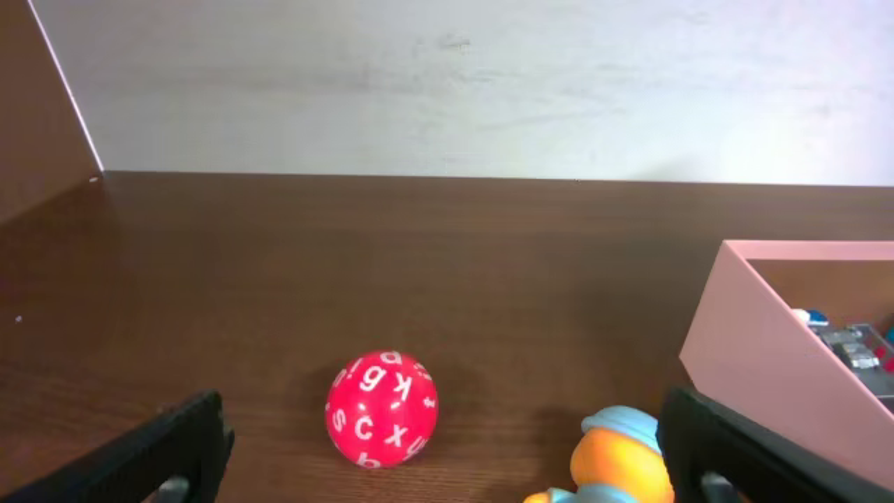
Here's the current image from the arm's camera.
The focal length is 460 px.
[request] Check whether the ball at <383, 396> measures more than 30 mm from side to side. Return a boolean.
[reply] true
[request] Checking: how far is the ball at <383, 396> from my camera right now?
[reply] Roughly 9.0 in from the viewpoint.
